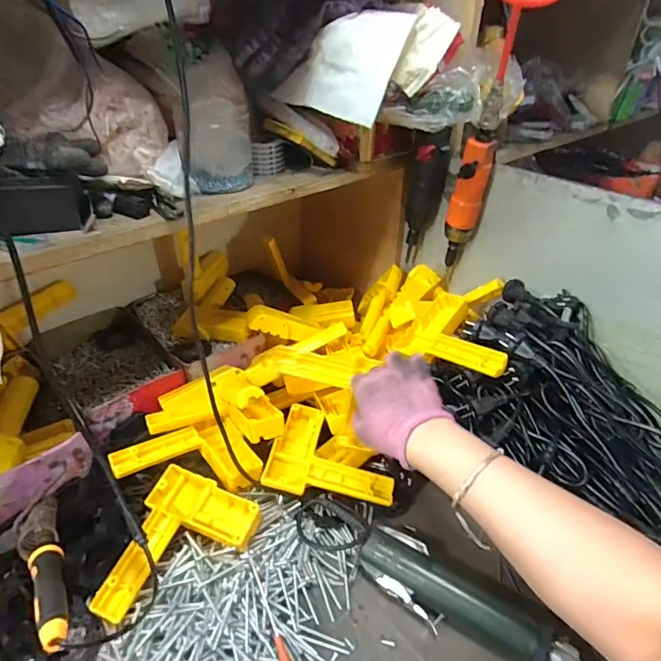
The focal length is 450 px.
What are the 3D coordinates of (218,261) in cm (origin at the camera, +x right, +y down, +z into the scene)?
(-19.8, -12.1, 79.6)

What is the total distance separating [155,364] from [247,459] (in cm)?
21.8

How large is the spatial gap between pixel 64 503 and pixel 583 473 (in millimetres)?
567

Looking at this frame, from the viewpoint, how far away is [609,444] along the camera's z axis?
1.644 feet

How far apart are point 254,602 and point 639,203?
570mm

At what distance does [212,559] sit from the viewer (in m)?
0.455

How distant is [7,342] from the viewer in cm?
62.1

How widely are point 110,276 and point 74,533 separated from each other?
1.275 feet

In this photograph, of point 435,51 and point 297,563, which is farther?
point 435,51

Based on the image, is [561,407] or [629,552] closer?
[629,552]

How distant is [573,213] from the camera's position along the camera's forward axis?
54.7cm

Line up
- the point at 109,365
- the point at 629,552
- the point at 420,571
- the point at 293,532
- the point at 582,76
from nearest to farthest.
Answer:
the point at 629,552 < the point at 420,571 < the point at 293,532 < the point at 109,365 < the point at 582,76

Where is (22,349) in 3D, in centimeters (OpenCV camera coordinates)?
(-42.6, 2.7, 62.6)

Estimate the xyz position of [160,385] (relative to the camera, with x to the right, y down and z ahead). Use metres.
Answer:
(-0.227, 0.074, 0.603)

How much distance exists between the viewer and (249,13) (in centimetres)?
57.4

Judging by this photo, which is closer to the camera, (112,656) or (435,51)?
(112,656)

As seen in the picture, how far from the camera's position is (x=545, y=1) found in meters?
0.402

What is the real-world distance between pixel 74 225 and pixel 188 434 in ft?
0.882

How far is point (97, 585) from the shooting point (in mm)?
439

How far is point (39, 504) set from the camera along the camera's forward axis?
46.4cm

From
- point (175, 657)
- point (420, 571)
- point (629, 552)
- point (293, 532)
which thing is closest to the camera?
point (629, 552)

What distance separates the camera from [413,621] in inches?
17.28

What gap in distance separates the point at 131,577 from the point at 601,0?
120.3 cm
